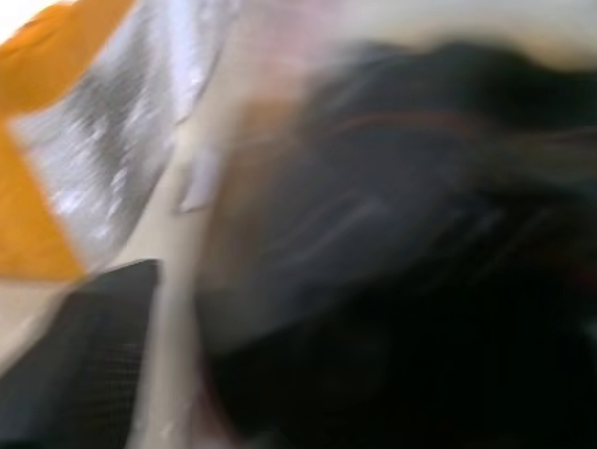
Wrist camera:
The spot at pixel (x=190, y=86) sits 8.5 in from the camera.
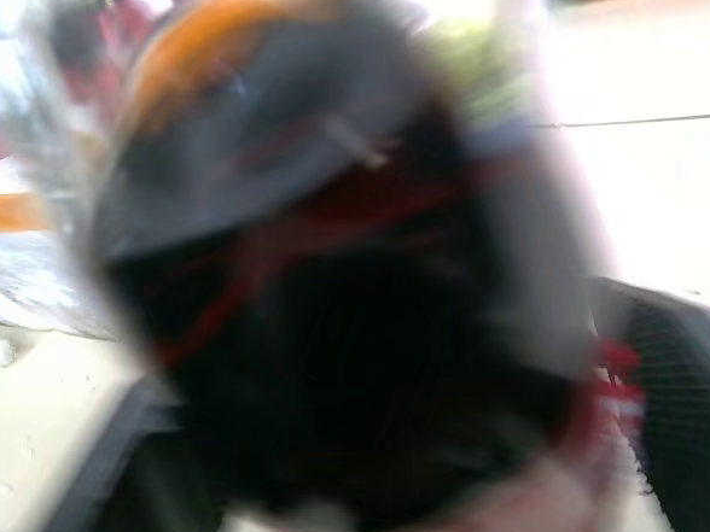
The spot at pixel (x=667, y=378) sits 2.6 in from the camera.
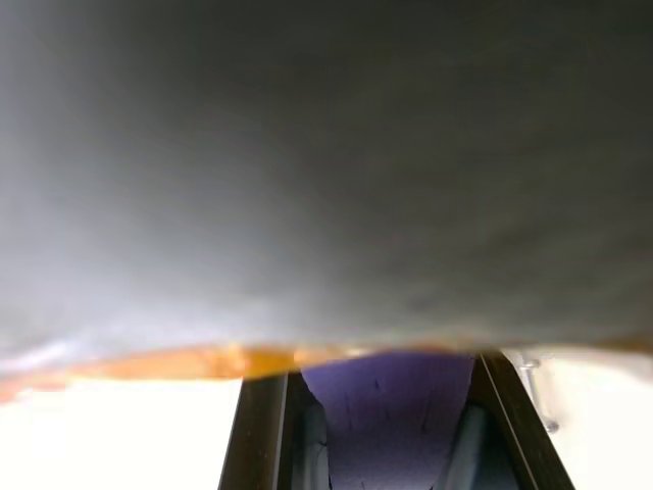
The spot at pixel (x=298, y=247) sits 3.1 in from the camera.
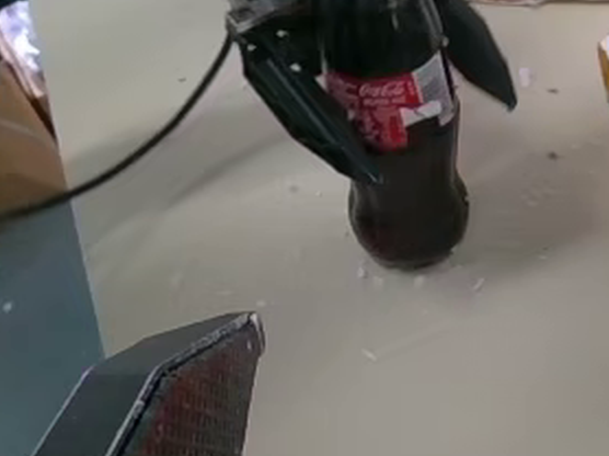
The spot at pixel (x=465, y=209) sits 16.0 in from the camera.
